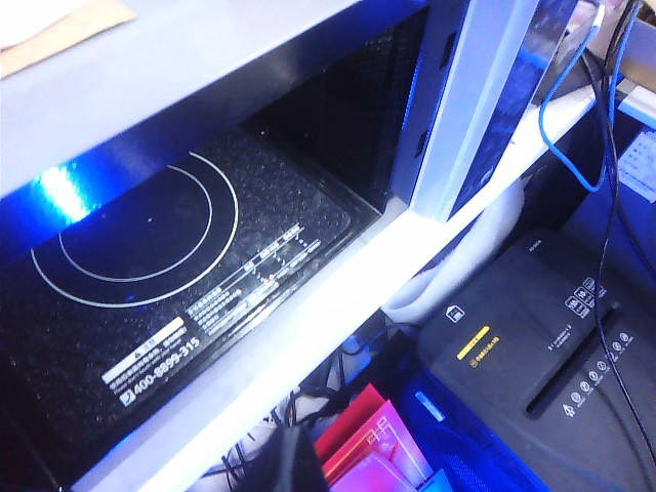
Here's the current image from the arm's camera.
Question: Distance of the microwave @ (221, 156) from the lens?
A: 62 cm B: 42 cm
Answer: B

Question: how far ahead of the gripper tips is the cooktop along its axis
A: 21 cm B: 38 cm
Answer: A

Question: Please report the left/right offset of the cooktop from the gripper.
A: left 15 cm B: right 15 cm
Answer: A

